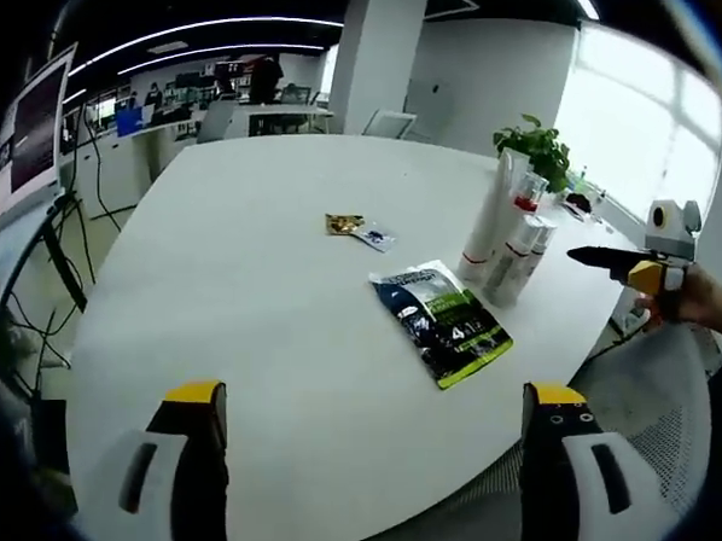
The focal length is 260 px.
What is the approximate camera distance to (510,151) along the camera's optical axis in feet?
0.742

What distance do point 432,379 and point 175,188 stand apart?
24.77 inches

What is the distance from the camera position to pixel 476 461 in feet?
0.496

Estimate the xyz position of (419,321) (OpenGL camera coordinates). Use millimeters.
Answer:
(62, -55, -263)

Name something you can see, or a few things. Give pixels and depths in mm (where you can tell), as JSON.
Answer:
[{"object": "mesh chair", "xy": [640, 394]}, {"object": "potted plant", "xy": [531, 146], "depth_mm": 759}, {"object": "pouch", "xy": [443, 321], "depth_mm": 267}]

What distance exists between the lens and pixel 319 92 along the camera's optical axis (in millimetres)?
3675

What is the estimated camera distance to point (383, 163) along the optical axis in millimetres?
737

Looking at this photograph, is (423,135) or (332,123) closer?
(332,123)

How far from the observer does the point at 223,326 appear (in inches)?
8.94

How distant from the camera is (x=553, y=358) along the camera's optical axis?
0.240 m

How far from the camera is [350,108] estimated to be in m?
2.440

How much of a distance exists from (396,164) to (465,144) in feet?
8.283

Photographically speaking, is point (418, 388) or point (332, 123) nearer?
point (418, 388)

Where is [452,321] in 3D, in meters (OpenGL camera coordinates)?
(0.101, -0.057, -0.268)

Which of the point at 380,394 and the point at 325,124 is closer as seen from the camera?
the point at 380,394

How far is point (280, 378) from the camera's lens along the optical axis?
0.649 ft

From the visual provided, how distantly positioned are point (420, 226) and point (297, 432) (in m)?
0.377

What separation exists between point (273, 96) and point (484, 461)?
14.552ft
